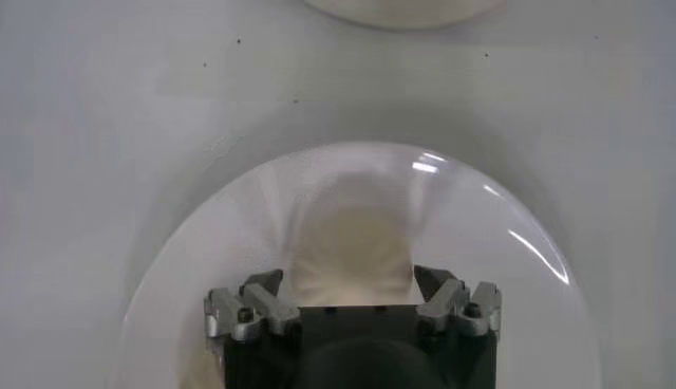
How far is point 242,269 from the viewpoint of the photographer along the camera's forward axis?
9.31 inches

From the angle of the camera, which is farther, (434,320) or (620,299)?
(620,299)

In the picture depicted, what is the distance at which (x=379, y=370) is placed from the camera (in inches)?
4.88

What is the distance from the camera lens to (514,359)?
25.7 cm

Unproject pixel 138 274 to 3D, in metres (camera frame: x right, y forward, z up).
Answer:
(-0.139, 0.238, -0.051)

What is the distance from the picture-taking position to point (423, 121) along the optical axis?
268 mm

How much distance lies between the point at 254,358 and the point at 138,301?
0.391ft

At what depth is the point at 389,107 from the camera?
0.871ft

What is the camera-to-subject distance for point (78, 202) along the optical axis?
0.237 metres

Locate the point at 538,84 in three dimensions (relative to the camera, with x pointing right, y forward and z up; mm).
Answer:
(160, 280, 94)

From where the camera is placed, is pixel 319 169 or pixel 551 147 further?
pixel 551 147

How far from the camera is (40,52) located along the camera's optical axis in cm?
24.2

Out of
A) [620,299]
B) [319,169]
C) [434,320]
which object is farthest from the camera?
[620,299]

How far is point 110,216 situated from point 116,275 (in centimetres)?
4.1

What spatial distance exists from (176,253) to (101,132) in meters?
0.106

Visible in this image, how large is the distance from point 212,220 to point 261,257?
0.041 metres

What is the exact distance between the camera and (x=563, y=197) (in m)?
0.275

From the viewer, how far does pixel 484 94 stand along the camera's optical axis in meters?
0.274

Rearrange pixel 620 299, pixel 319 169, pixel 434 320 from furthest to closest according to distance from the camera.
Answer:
pixel 620 299 > pixel 319 169 > pixel 434 320

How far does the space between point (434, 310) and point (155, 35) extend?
10.33 inches

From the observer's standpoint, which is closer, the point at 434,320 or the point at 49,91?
the point at 434,320

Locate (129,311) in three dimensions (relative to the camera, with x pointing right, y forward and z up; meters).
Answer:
(-0.129, 0.210, -0.067)

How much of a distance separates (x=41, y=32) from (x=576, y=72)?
407 mm
